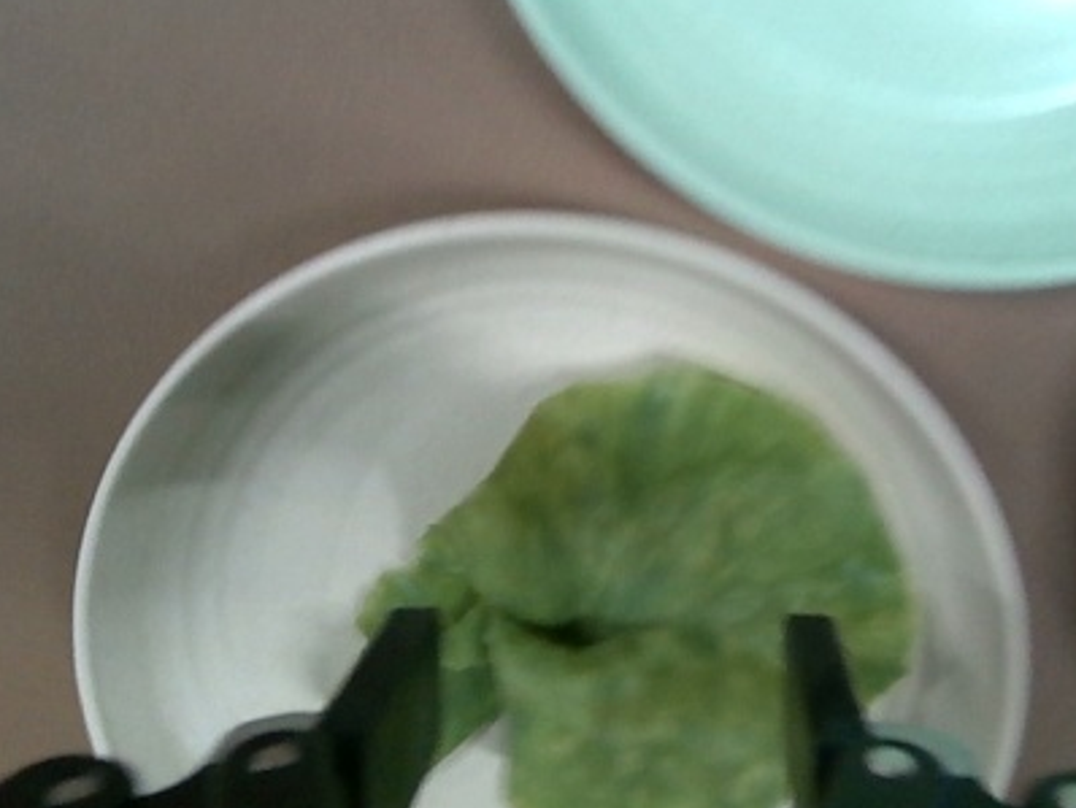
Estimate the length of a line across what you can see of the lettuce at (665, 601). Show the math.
Actual span ≈ 10.5 cm
Edge pixels: (504, 778), (823, 429)
Span in the image = √((823 - 504)² + (778 - 429)²) = 473 px
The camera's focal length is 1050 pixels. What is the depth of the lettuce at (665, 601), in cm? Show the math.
Depth = focal length × actual span / span in the image = 1050 × 10.5 / 473 = 23.3 cm
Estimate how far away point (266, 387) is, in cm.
21.6
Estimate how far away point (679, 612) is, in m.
0.226
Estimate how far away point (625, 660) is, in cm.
22.6
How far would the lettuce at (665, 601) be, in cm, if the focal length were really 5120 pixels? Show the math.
Depth = focal length × actual span / span in the image = 5120 × 10.5 / 473 = 113.7 cm
